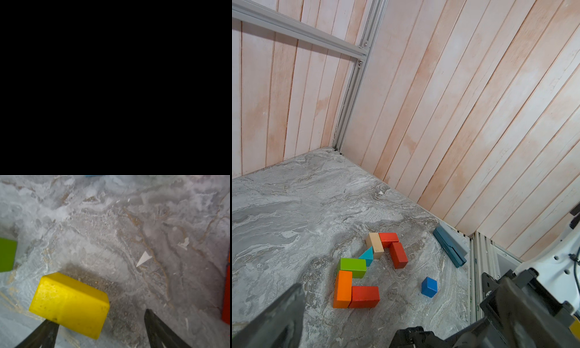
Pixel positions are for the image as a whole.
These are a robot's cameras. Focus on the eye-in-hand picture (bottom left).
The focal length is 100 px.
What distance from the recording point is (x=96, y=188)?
0.101 meters

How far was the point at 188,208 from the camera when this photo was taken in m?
0.119

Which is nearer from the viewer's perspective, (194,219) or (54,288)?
(54,288)

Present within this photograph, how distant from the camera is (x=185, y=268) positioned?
0.390ft

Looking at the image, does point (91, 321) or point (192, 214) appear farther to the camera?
point (192, 214)

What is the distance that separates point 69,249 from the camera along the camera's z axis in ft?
0.318

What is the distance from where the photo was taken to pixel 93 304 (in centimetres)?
7.1

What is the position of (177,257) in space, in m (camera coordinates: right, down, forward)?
(0.068, -0.004, 0.117)

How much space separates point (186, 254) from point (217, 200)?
0.067 metres

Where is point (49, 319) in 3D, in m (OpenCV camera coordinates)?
(-0.049, 0.040, 0.066)

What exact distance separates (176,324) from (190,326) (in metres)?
0.016

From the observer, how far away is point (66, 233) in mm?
96

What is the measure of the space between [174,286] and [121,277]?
0.201 feet

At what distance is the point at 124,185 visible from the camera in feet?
0.347

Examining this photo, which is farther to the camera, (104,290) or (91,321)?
(104,290)

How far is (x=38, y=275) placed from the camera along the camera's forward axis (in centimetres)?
9.2

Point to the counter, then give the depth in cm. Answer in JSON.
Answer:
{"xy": [105, 227], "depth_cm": 10.3}

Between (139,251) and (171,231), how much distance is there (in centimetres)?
4.2
